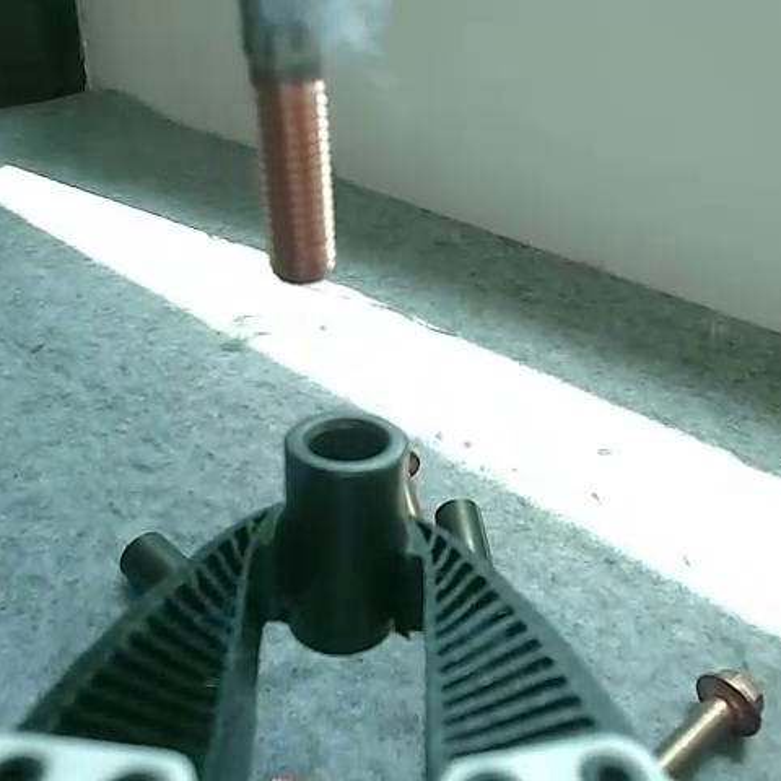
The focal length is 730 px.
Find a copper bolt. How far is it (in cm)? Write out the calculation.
Position in the image: (729, 706)
Edges: (667, 737), (757, 688)
Apparent size = √((757 - 667)² + (737 - 688)²) = 102 px
Real size ≈ 3.2 cm
Depth = focal length × real size / apparent size = 730 × 3.2 / 102 = 22.9 cm
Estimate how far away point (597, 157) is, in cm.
45.4
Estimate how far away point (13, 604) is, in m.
0.24
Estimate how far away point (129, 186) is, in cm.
53.1
